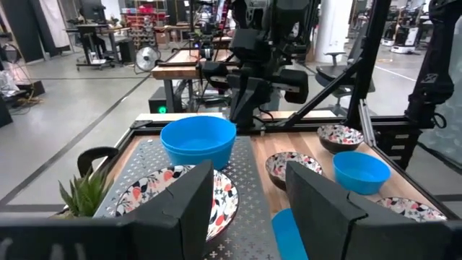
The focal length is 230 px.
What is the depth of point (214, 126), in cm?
41.9
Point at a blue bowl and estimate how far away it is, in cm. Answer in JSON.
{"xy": [199, 134], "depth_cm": 43.0}
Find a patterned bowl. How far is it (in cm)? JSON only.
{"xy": [276, 161], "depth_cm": 56.0}
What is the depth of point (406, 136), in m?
0.815
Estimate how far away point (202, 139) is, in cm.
43.1
